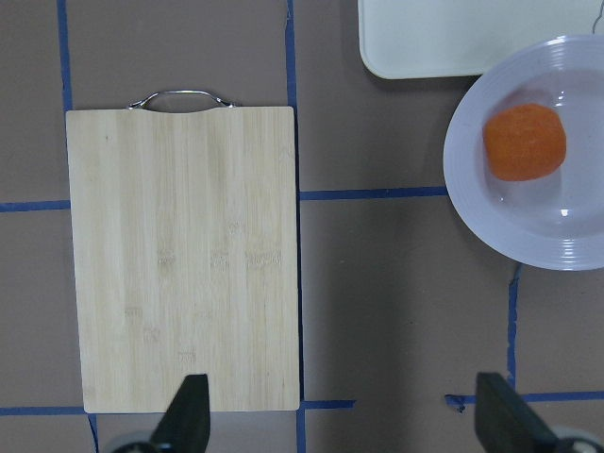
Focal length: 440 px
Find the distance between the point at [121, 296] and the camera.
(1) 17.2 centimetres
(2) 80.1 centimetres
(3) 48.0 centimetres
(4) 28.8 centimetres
3

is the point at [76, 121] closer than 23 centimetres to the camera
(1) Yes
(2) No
2

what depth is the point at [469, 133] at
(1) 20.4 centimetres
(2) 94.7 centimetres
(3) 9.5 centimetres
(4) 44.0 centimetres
4

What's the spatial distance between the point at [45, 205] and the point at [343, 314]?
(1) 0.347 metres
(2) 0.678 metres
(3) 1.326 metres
1

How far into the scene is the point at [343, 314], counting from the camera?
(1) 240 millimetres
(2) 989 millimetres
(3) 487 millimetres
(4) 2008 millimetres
3

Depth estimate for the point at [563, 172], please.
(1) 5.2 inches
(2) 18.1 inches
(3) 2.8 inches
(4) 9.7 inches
2

